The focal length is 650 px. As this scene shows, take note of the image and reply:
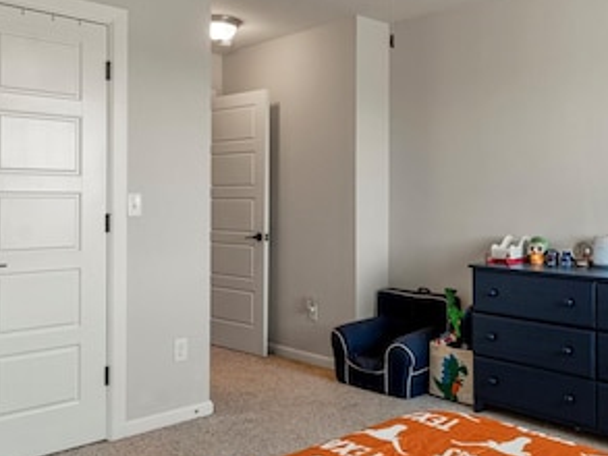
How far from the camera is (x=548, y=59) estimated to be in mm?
3720

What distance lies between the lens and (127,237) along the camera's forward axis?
141 inches

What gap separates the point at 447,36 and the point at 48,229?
108 inches

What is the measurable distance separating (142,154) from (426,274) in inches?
83.2

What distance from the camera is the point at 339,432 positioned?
3.49m

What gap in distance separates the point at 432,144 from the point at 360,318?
1.35m

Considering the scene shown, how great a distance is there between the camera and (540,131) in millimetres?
3791

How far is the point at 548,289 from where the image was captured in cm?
326

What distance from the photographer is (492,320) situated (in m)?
3.55

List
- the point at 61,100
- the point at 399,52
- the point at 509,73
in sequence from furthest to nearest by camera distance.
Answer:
1. the point at 399,52
2. the point at 509,73
3. the point at 61,100

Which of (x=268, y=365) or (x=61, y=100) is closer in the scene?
(x=61, y=100)

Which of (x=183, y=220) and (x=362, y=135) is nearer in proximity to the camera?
(x=183, y=220)

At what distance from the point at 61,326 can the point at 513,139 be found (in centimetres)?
276

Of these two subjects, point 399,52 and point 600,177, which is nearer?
point 600,177

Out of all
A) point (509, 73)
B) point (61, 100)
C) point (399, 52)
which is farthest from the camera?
point (399, 52)

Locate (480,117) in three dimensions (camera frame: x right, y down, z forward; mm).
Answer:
(1175, -737, 4136)

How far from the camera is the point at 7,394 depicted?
3.28m

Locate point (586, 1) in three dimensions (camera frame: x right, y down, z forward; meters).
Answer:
(1.64, -1.32, 3.50)

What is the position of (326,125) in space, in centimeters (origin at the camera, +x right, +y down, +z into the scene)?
(19, -77, 481)

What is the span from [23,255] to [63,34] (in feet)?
3.59

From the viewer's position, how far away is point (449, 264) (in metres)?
4.41

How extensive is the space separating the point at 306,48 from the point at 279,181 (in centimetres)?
108

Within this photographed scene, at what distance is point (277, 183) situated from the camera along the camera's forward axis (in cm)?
532
